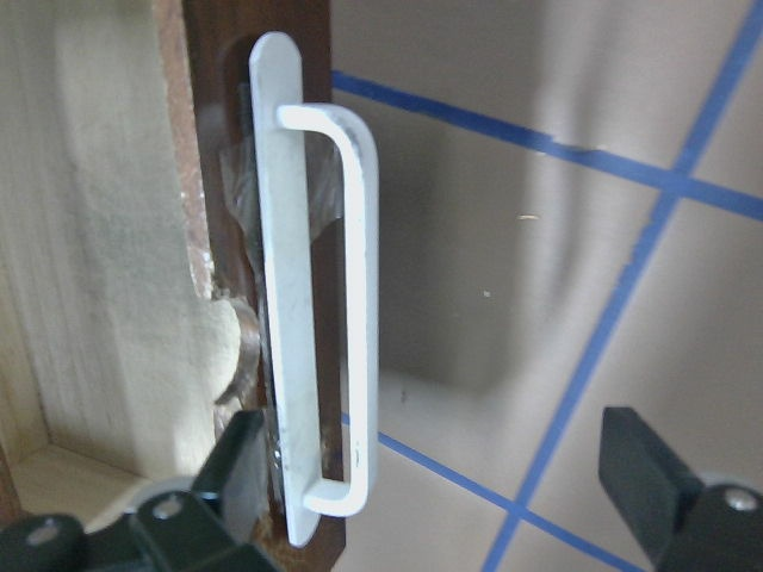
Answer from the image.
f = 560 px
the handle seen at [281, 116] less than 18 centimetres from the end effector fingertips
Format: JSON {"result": true}
